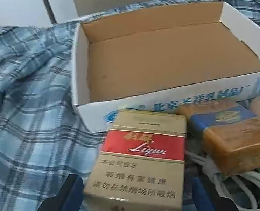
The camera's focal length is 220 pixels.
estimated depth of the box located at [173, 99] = 186 mm
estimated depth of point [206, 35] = 303 mm
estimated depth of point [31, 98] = 270 mm
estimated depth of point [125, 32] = 322 mm
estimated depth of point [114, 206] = 110 mm
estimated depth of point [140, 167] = 124 mm
